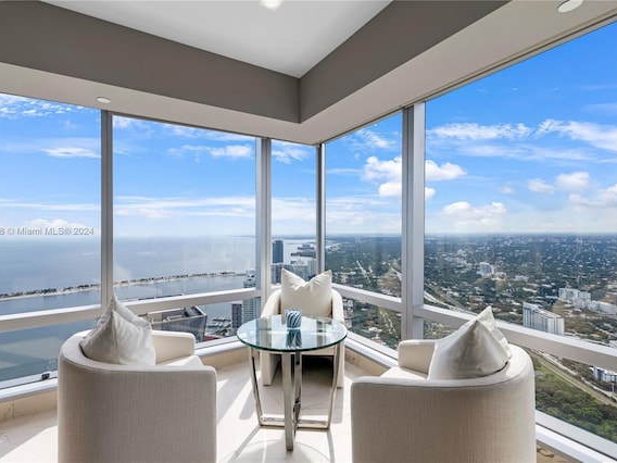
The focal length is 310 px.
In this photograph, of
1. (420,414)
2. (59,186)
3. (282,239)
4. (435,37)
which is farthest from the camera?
(282,239)

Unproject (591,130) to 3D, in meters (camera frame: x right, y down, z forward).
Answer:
(1.66, -0.59, 1.84)

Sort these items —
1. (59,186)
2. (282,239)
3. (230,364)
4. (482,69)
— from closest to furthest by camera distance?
(482,69), (59,186), (230,364), (282,239)

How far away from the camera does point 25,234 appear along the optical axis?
2.54 m

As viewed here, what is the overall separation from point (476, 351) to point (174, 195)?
3019mm

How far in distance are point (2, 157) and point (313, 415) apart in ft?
10.7

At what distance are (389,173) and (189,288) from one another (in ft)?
7.99

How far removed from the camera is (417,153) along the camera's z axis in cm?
281

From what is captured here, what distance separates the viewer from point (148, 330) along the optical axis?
6.26 feet

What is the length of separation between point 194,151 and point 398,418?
10.2 feet

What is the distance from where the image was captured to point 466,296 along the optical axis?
246cm

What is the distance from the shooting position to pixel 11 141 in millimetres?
2493

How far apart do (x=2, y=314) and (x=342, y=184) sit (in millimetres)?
3404

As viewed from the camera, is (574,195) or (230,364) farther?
(230,364)

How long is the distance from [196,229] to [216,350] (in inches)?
52.0

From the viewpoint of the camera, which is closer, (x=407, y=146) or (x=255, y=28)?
(x=255, y=28)

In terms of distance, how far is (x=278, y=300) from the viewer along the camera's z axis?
3172 mm

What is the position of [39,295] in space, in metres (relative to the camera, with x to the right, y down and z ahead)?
(-2.31, 0.55, 2.58)

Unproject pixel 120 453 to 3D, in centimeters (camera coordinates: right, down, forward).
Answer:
(-89, 105, 143)

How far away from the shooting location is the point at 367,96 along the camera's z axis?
8.21 feet

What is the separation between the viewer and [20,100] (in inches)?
99.3

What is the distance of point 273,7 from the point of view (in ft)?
6.67

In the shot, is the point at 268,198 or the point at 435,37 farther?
the point at 268,198
